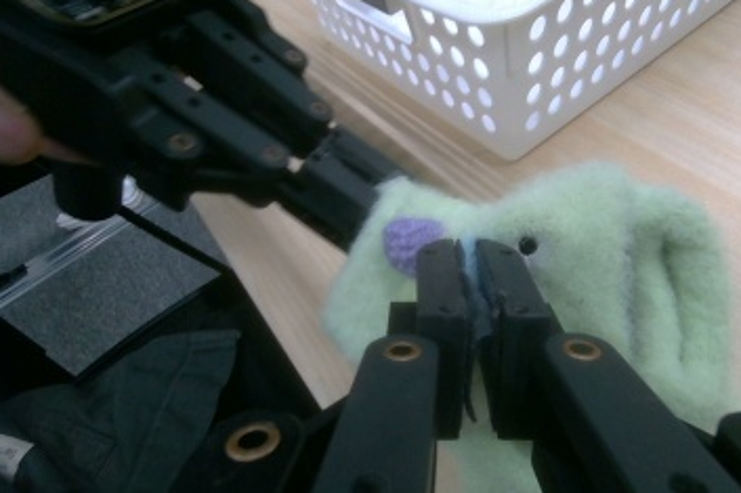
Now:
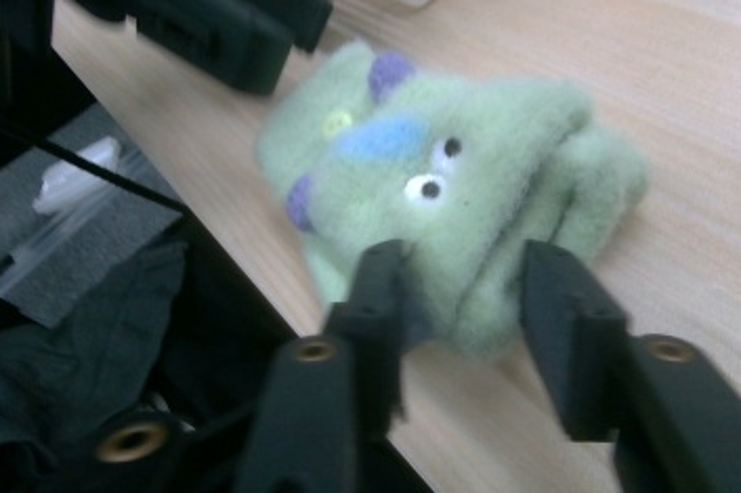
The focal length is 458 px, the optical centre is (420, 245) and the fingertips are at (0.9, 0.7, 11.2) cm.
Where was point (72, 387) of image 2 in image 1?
[105, 468]
